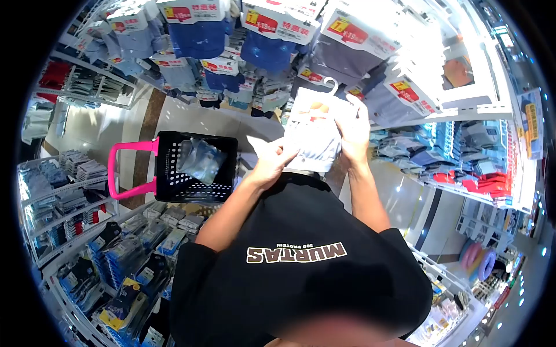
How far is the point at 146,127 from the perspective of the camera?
136.1cm

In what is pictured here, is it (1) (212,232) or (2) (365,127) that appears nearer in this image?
(2) (365,127)

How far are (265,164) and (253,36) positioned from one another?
265mm

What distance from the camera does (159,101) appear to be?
1.325 meters

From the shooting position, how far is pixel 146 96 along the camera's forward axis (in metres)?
1.317

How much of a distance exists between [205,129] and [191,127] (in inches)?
6.24

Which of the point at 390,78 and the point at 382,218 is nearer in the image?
the point at 390,78

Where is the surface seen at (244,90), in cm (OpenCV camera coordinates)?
(-19.8, -41.4, 67.4)

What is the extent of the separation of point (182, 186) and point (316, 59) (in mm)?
1222

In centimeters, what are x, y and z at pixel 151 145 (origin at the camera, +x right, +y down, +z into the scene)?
(-74.6, -21.4, 72.3)

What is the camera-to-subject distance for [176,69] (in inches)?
15.71

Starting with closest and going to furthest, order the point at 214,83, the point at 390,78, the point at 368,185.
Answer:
the point at 390,78, the point at 368,185, the point at 214,83

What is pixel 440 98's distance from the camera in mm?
231

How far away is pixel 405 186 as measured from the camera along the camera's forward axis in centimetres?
190.8

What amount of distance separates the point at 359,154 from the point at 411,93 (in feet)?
0.557

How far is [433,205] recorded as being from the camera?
2.238m

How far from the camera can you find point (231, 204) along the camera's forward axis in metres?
0.375

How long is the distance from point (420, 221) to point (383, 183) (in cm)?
127.9

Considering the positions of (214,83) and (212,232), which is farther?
(214,83)

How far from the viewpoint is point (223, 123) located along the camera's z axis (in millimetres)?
1441

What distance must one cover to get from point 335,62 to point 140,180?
2111 mm

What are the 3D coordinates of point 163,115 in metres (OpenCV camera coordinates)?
(-1.292, -0.717, 1.373)

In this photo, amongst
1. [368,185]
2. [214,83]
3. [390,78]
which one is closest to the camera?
[390,78]
